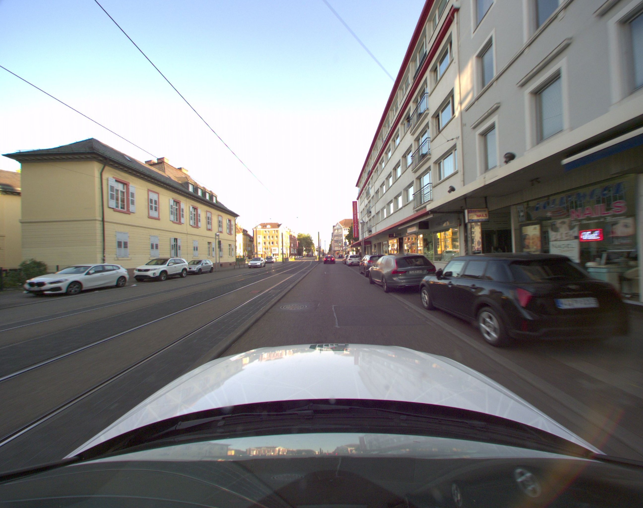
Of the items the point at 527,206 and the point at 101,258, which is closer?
the point at 527,206

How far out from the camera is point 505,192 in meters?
8.22

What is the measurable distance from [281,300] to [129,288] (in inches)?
459

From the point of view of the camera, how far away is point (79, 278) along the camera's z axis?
1206 centimetres

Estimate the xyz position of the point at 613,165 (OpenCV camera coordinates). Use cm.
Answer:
(588, -175, 491)

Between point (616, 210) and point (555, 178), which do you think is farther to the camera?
point (555, 178)

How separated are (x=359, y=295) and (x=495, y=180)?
5.49 m

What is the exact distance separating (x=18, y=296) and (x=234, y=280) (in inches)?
389

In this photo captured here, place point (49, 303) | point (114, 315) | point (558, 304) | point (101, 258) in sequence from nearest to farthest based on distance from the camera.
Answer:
point (558, 304) < point (114, 315) < point (49, 303) < point (101, 258)

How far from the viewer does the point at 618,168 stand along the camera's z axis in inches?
190

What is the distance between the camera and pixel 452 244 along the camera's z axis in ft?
42.7

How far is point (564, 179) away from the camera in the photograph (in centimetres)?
659

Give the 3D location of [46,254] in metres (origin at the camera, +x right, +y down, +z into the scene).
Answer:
(-19.93, 0.14, 17.16)

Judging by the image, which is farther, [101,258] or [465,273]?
[101,258]

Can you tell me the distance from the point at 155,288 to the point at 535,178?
58.3ft

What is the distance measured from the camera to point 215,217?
35.5 metres

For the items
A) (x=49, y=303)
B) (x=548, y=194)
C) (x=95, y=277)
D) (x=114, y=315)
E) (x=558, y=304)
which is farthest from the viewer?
(x=95, y=277)

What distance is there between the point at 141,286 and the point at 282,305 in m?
13.3

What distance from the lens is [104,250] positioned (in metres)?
17.7

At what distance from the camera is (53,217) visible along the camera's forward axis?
1720 centimetres

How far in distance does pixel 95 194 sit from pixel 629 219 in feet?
86.2

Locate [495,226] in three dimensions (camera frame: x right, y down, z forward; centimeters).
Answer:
(770, -116, 1095)

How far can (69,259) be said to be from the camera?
17104mm
